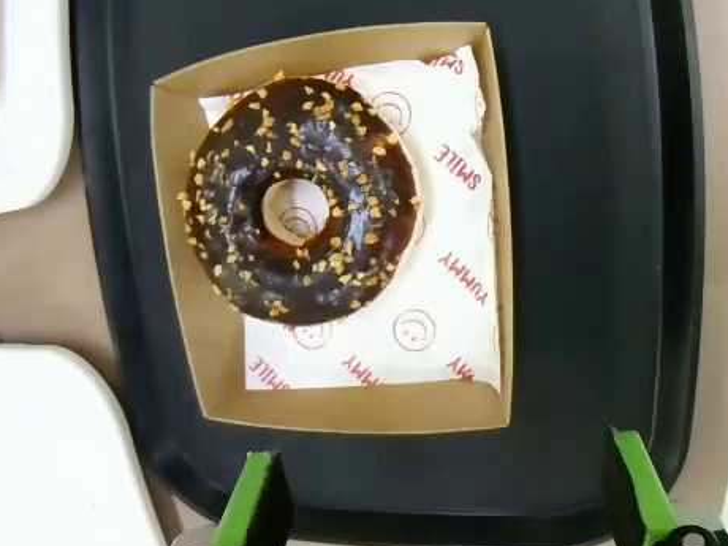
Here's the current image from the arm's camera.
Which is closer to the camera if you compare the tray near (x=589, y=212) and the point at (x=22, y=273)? the tray near (x=589, y=212)
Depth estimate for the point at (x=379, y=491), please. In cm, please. roughly 26.5 centimetres
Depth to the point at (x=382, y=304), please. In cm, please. roughly 24.0 centimetres
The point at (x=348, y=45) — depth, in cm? roughly 20.0 centimetres
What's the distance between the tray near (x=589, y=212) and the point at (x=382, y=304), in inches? roughly 3.7 inches
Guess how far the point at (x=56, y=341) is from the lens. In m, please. roughly 0.302 metres
